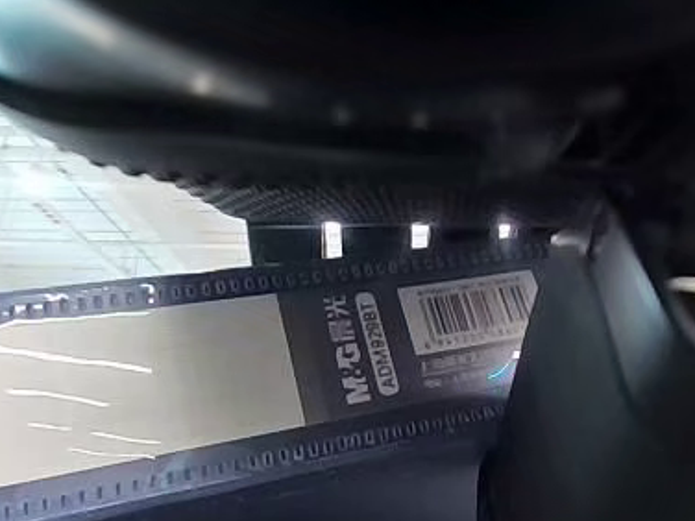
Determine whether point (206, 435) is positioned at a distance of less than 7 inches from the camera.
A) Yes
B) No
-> A
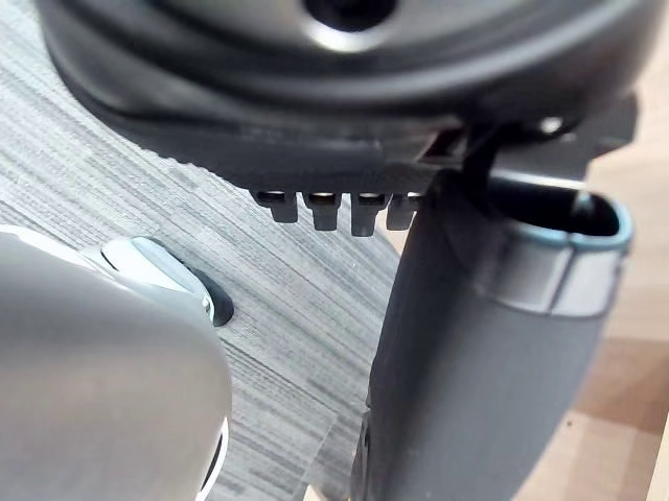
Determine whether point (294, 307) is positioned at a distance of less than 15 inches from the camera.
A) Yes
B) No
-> B
